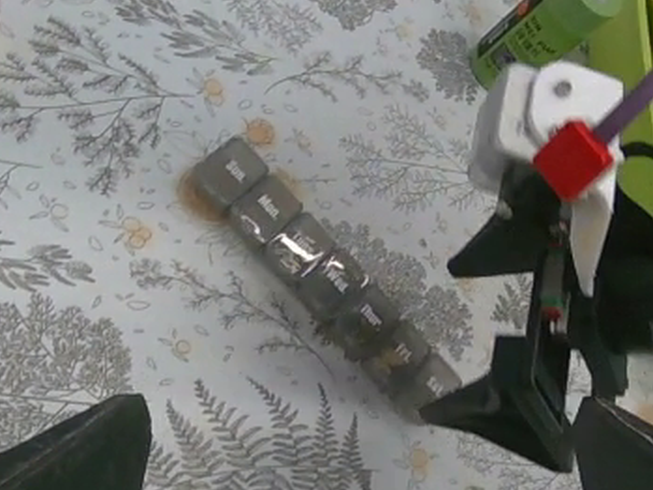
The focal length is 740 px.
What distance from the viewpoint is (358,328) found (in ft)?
1.38

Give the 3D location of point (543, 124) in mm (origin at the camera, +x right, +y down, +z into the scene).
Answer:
(72, -40, 245)

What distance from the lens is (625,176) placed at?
0.54m

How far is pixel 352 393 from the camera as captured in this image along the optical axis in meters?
0.43

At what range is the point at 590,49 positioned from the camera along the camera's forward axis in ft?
2.04

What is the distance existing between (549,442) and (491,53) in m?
0.34

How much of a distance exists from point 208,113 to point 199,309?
4.84 inches

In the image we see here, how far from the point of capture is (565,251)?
0.28 m

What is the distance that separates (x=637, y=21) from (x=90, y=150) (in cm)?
40.9

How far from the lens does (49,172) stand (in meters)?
0.40

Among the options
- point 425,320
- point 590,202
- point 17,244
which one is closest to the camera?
point 590,202

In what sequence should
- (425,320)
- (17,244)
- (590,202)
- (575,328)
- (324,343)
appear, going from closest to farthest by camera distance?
(590,202)
(575,328)
(17,244)
(324,343)
(425,320)

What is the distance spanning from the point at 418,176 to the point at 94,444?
16.12 inches

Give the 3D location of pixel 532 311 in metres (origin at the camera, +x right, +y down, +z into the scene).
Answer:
(0.078, 0.025, 0.272)

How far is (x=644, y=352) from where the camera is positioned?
293 millimetres

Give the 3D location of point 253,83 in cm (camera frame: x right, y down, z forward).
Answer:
(-4.5, -10.0, 47.5)

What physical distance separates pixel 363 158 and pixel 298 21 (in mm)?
102

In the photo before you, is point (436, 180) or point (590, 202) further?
point (436, 180)

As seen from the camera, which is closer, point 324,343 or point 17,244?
point 17,244

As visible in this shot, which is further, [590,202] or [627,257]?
[627,257]

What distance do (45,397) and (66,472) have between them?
265 mm

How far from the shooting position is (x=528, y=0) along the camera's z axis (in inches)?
20.46

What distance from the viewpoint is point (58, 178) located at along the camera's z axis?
398 mm
